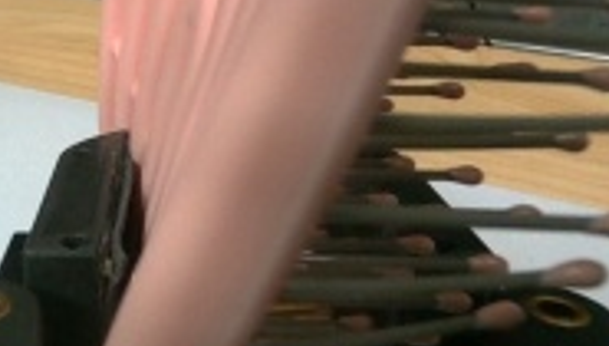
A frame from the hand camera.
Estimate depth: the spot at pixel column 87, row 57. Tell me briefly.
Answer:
Estimated at 39 cm.
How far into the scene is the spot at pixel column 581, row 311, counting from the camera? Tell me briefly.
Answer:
Estimated at 8 cm.
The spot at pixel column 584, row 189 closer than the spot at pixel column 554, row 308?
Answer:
No.
